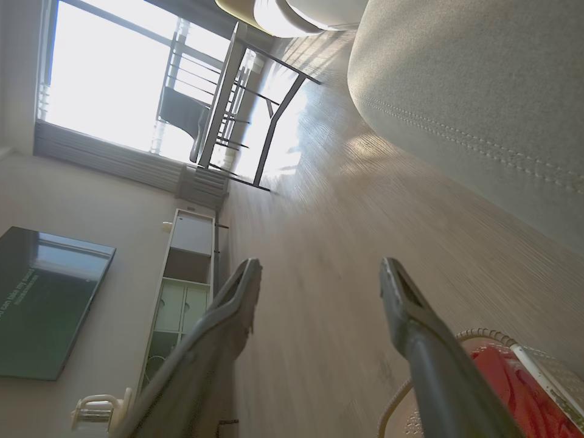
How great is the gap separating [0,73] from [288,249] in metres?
4.123

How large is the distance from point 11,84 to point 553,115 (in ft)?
16.077

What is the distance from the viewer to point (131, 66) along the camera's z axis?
3.735m

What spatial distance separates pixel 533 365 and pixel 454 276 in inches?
11.67

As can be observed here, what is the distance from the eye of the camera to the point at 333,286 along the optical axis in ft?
3.330

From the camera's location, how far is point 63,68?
12.020ft

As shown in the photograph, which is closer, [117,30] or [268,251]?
[268,251]

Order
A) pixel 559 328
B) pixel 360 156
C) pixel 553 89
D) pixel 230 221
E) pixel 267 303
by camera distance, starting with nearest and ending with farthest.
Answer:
pixel 553 89
pixel 559 328
pixel 360 156
pixel 267 303
pixel 230 221

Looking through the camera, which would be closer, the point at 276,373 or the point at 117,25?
the point at 276,373

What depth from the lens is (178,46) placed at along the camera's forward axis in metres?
3.717

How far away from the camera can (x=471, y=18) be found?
0.204 meters

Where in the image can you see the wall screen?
(15, 303)

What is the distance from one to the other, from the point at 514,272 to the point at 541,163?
0.383 m

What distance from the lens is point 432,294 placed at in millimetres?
609

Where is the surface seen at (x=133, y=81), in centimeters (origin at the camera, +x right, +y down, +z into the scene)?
(-192.8, -167.7, 380.5)

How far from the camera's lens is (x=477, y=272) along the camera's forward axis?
527 mm

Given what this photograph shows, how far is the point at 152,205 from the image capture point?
3835 mm

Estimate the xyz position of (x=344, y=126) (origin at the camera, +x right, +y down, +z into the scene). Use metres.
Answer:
(0.214, -0.377, 1.219)
